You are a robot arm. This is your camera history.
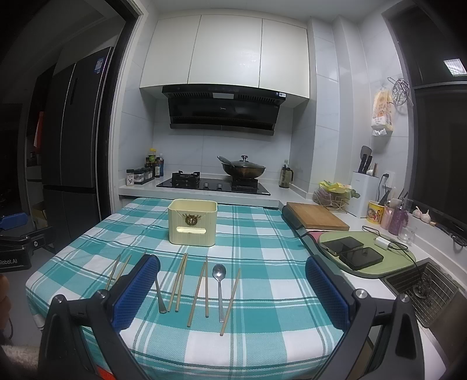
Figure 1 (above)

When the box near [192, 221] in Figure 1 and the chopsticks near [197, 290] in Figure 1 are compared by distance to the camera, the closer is the chopsticks.
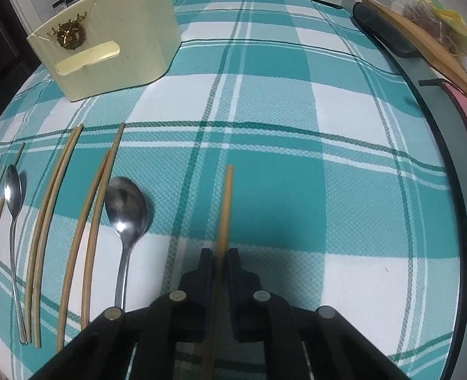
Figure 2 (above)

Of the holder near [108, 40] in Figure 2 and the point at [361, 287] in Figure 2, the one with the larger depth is the holder near [108, 40] in Figure 2.
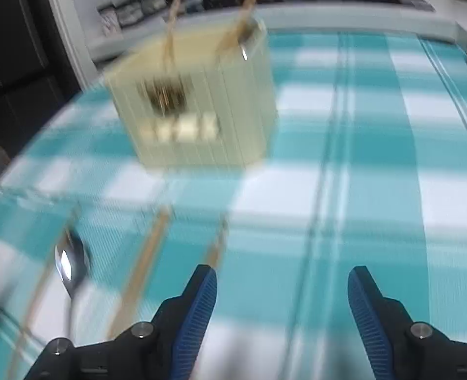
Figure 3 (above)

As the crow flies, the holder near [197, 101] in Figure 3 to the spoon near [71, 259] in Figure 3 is 7.6 inches.
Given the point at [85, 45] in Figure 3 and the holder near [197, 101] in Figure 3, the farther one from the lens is the point at [85, 45] in Figure 3.
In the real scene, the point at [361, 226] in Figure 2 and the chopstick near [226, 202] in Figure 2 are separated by 3.9 inches, point to point.
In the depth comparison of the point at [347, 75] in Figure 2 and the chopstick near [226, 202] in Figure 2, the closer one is the chopstick near [226, 202] in Figure 2.
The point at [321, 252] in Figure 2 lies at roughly 4.9 inches from the camera.
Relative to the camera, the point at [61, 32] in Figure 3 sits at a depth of 28.3 inches.
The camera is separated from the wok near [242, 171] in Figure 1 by 47.1 inches.
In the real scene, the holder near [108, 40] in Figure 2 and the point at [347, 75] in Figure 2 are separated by 10.5 inches, point to point.
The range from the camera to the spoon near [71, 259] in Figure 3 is 10.3 inches.
